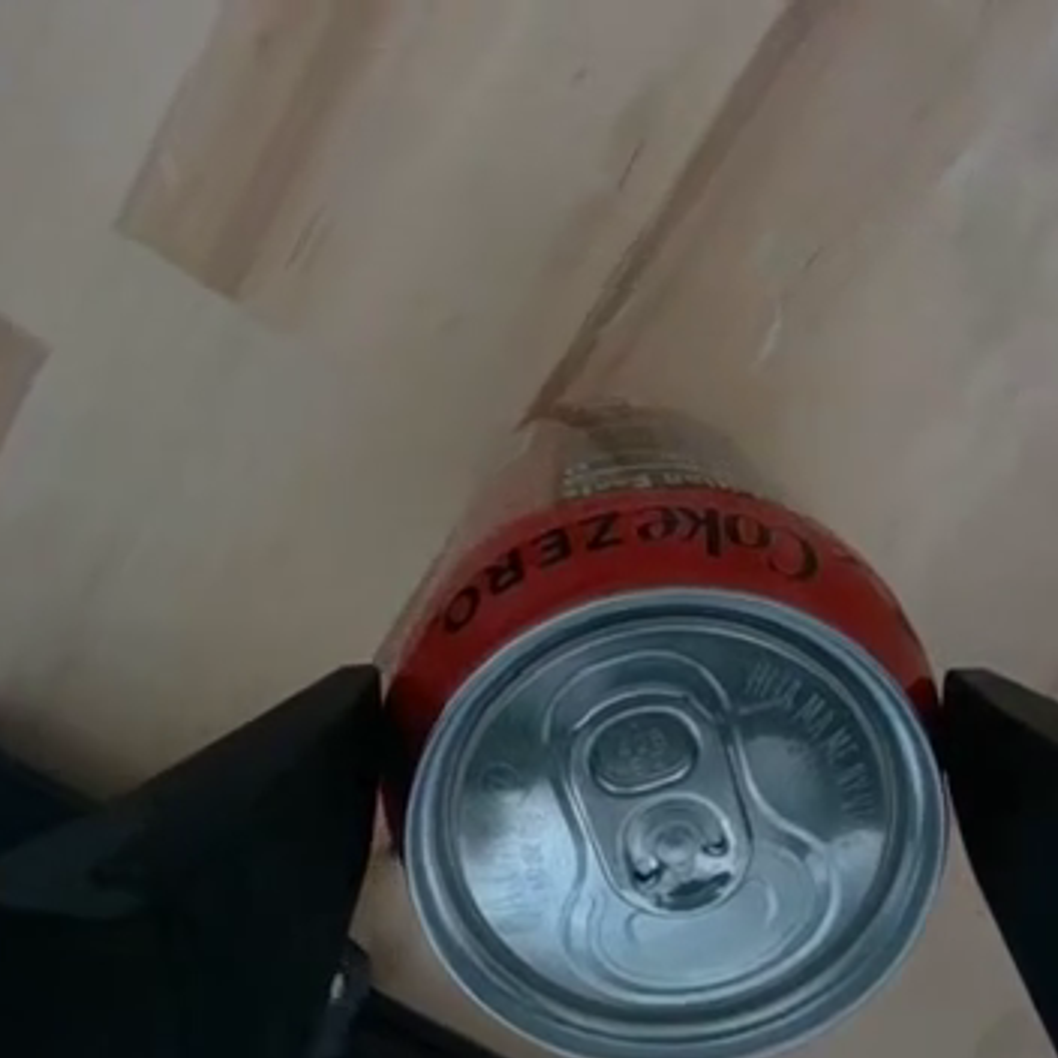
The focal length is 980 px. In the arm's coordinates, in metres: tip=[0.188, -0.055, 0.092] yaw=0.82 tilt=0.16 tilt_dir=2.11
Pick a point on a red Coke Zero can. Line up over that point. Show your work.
Red Coke Zero can: pixel (662, 798)
Where the gripper would land: (685, 720)
Gap right in the image ~ -0.004 m
Gap up in the image ~ -0.004 m
Image right, in the arm's axes = (cos(yaw), sin(yaw)) = (cos(0.82), sin(0.82)) = (0.682, 0.731)
Image up, in the arm's axes = (-sin(yaw), cos(yaw)) = (-0.731, 0.682)
Move = gap right * image right + gap up * image up = -0.004 * (0.682, 0.731) + (-0.004) * (-0.731, 0.682) = (0.000, -0.006) m
New position = tip + move = (0.188, -0.055) + (0.000, -0.006) = (0.188, -0.061) m
Distance to move = sqrt(0.000**2 + (-0.006)**2) = 0.006 m
Lined up before the move (within 0.02 m)? 0.006 < 0.02, so yes
